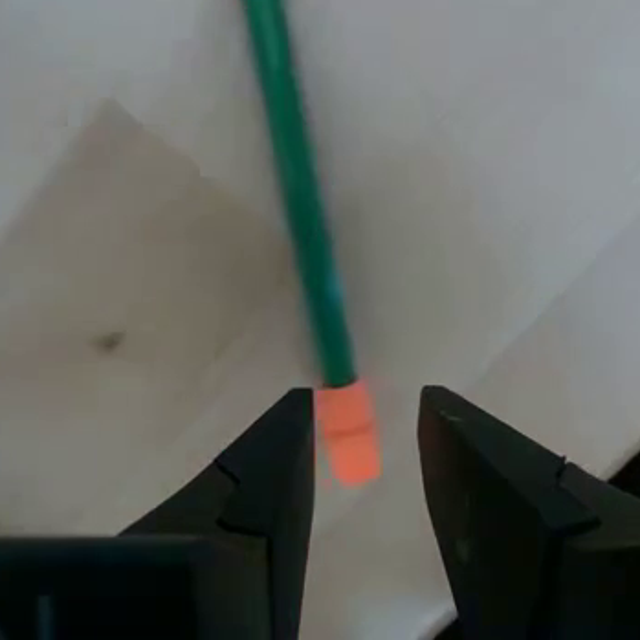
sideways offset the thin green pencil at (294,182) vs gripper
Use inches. 0.5 in left
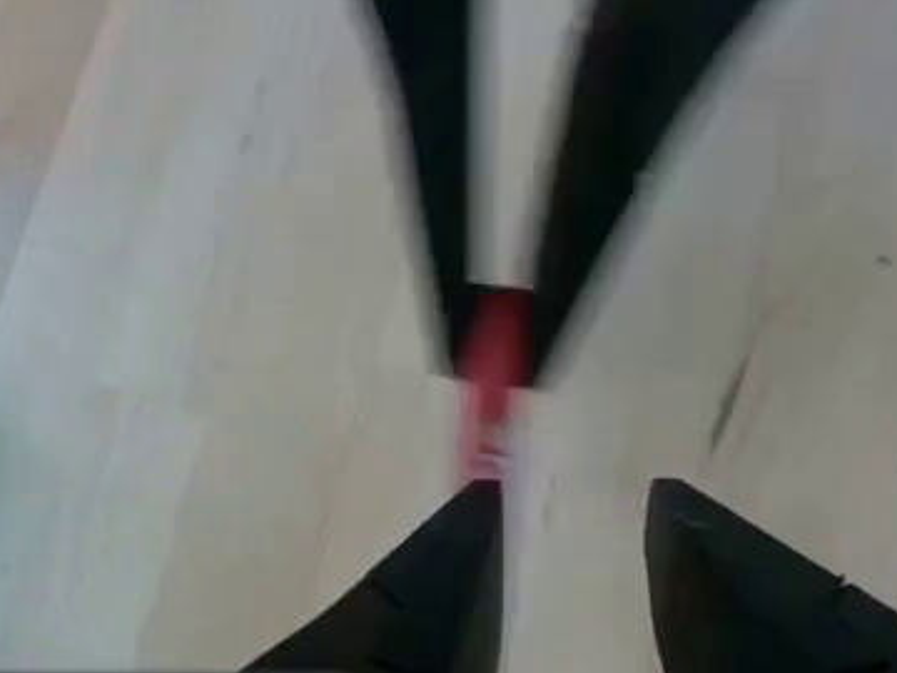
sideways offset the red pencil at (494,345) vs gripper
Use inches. 0.4 in left
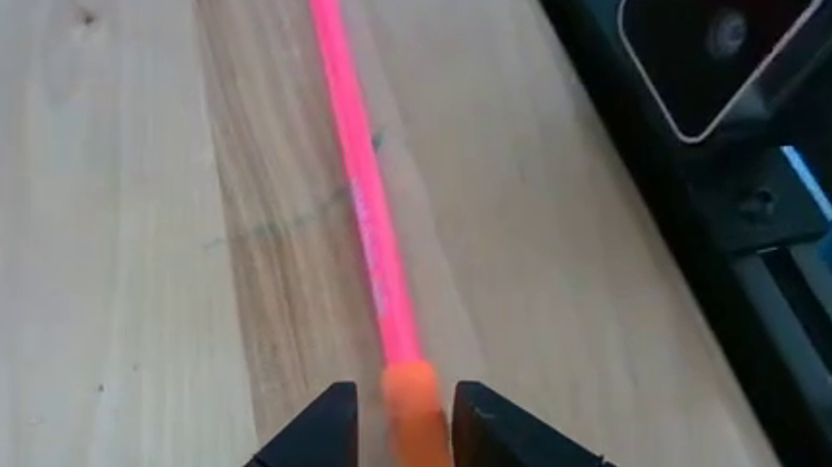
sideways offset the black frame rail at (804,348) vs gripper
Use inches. 3.2 in right
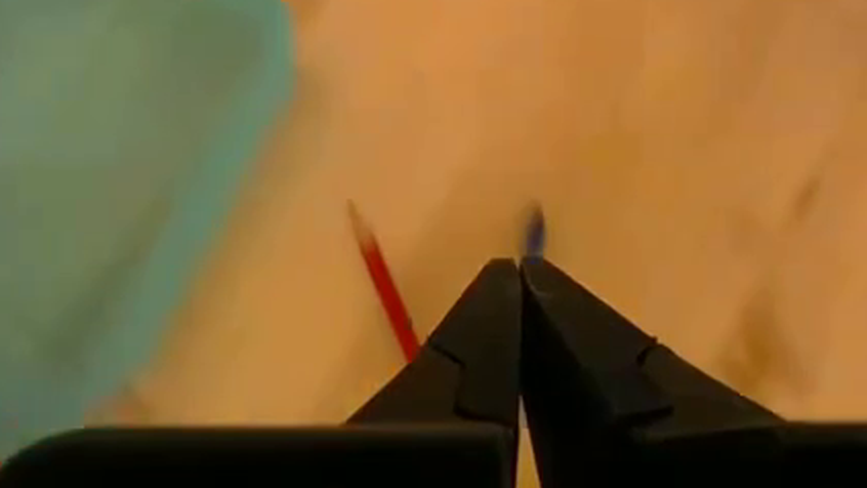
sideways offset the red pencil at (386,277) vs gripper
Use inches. 1.5 in left
